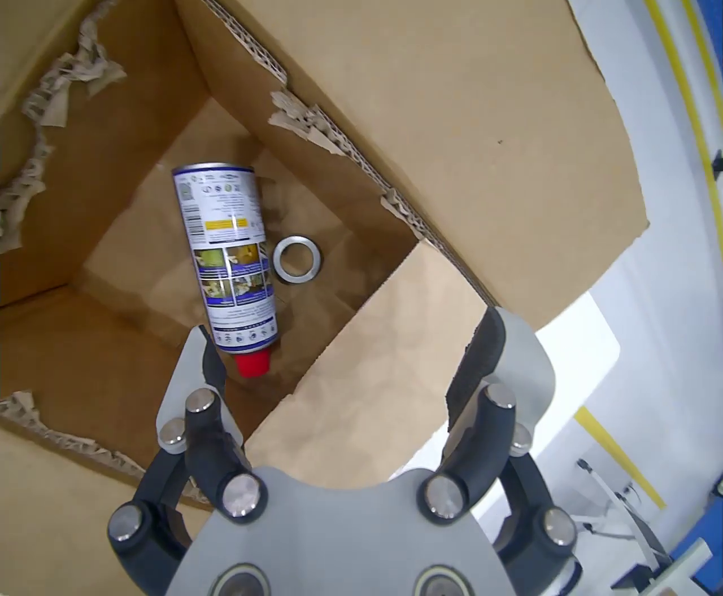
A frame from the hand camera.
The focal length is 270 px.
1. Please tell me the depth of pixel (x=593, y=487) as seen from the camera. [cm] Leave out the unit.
189.7
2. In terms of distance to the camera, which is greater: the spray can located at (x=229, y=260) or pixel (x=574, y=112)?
spray can located at (x=229, y=260)
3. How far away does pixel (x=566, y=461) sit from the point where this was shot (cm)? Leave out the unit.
168.1
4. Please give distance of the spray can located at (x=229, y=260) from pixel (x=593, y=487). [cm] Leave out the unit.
291.4
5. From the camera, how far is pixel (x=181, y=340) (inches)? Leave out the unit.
11.4
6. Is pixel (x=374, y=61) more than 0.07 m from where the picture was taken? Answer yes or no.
yes
